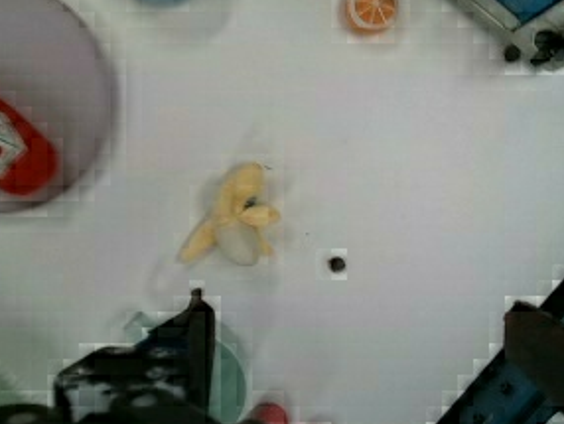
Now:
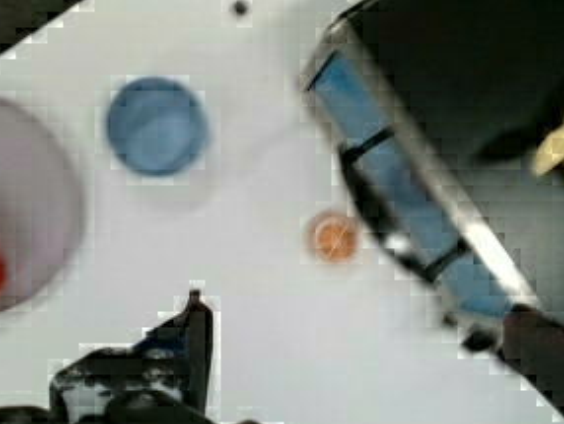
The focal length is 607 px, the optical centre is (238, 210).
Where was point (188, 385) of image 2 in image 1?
on the gripper
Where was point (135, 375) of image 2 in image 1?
on the gripper
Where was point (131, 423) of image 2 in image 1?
on the gripper
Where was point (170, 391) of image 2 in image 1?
on the gripper
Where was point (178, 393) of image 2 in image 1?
on the gripper
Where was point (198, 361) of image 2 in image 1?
on the gripper
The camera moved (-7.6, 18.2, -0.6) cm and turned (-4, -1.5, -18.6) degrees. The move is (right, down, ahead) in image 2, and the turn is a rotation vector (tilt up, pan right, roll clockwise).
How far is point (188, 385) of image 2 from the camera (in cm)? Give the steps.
In image 1: it moves with the camera, so can't triangulate
Depth by eye: about 11.3 cm
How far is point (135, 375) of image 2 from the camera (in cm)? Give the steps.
In image 1: it moves with the camera, so can't triangulate
Depth by eye: about 11.8 cm
